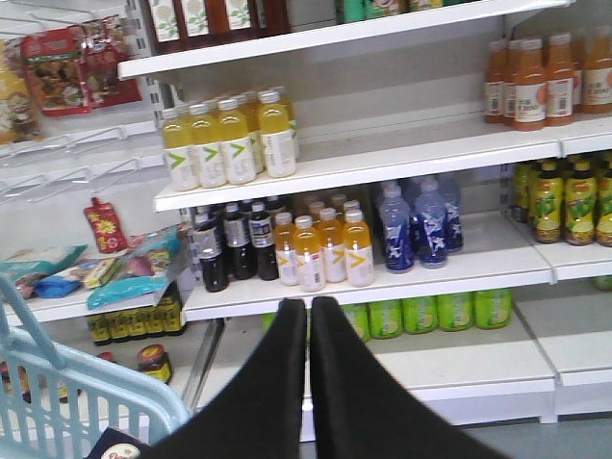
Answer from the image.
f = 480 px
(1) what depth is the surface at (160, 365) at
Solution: That's 131.1 centimeters.
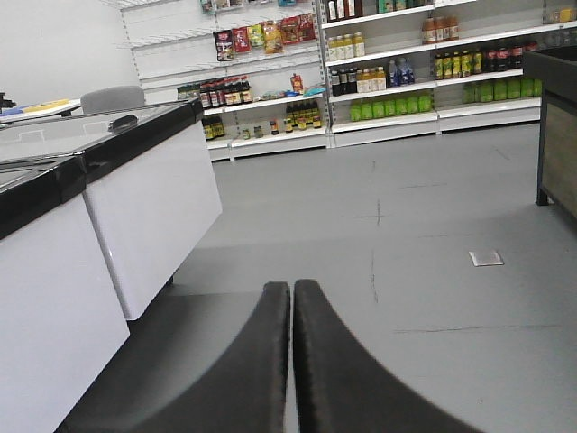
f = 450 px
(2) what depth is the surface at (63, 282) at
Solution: That's 101.5 centimeters.
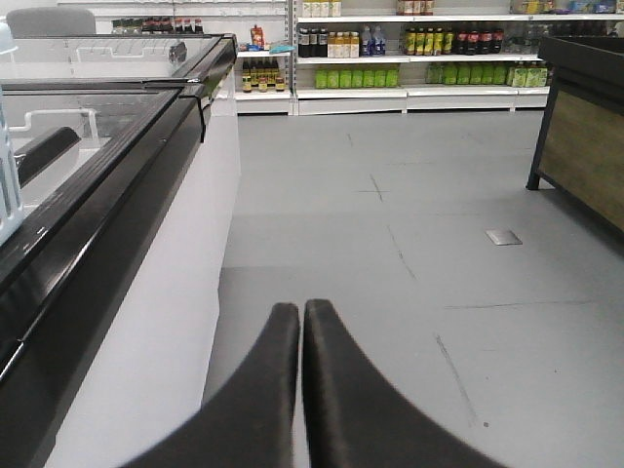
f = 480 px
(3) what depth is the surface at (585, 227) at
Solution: That's 214.7 centimeters.
